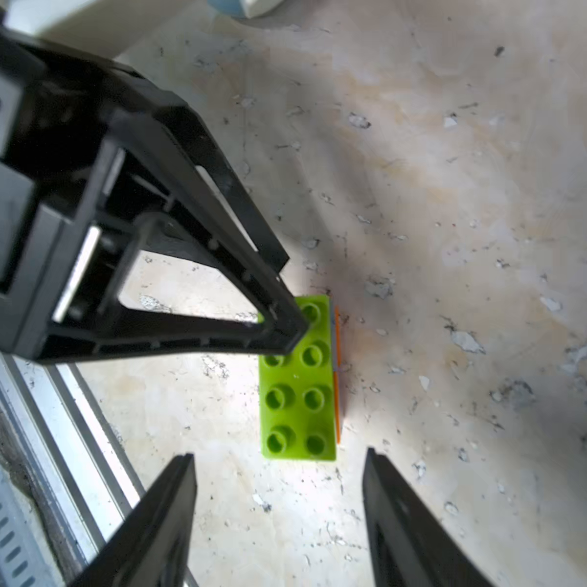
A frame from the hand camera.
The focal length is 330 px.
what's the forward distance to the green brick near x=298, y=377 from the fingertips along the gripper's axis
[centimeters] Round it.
4 cm
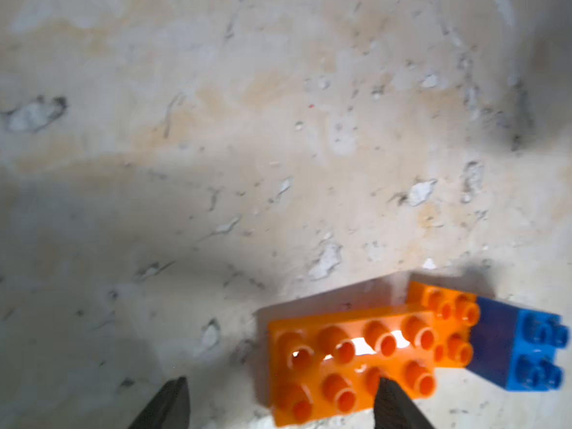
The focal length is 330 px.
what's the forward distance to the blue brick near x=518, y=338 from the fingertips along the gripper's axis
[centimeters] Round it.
3 cm
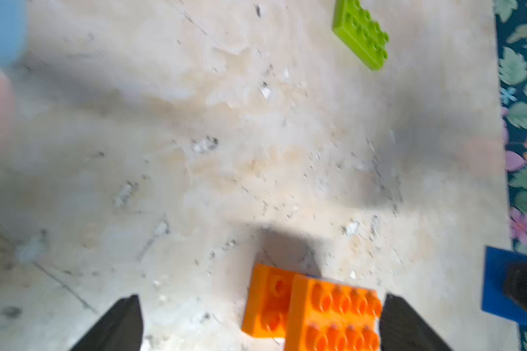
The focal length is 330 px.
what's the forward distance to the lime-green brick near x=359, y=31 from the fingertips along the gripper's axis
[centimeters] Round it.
20 cm
